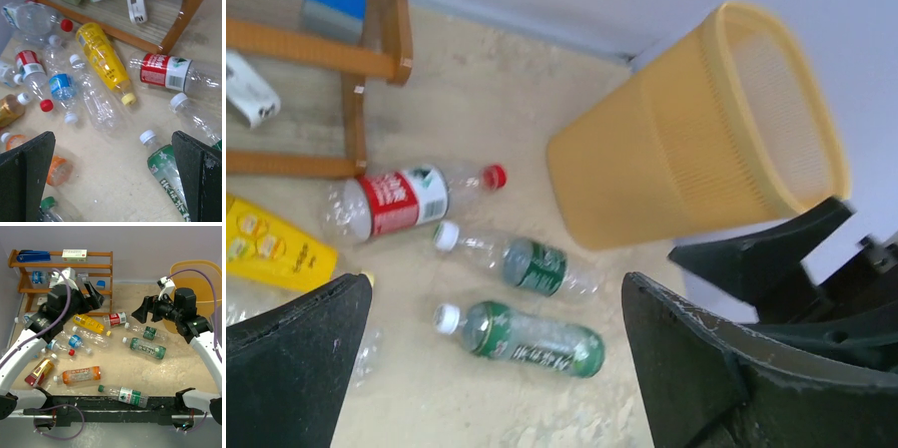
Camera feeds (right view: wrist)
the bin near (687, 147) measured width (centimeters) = 20.6
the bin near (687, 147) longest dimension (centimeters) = 37.1
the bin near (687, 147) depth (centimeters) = 46.0
